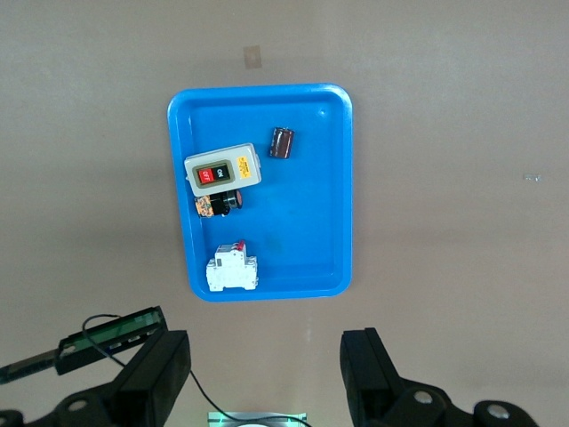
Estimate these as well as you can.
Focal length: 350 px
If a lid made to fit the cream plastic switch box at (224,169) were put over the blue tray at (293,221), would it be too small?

Yes.

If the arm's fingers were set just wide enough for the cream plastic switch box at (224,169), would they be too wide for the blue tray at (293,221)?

No.

